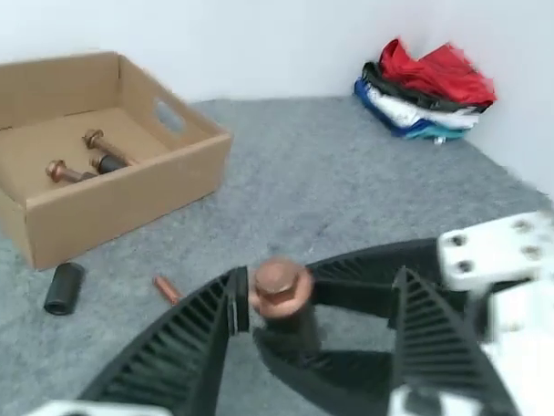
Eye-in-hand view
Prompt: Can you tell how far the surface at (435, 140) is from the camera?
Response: 67.3 cm.

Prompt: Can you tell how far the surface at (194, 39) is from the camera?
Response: 51.6 cm.

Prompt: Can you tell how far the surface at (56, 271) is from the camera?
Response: 29.5 cm.

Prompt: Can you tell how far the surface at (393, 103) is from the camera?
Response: 64.7 cm.

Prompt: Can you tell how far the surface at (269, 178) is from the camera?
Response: 47.4 cm.

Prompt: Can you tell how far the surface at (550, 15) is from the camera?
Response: 58.3 cm.

